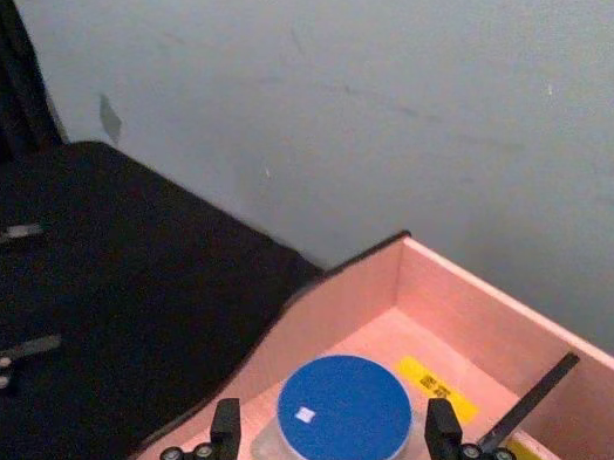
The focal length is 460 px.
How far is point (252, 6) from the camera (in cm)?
36.2
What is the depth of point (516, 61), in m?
0.246
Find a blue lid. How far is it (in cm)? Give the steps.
Location: (345, 410)
Edges: (278, 412), (410, 412)
Size in the image = 410 - 278 = 132 px
Physical size ~ 5.0 cm
Depth = focal length * physical size / size in the image = 460 * 5.0 / 132 = 17.4 cm
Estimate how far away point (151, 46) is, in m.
0.491
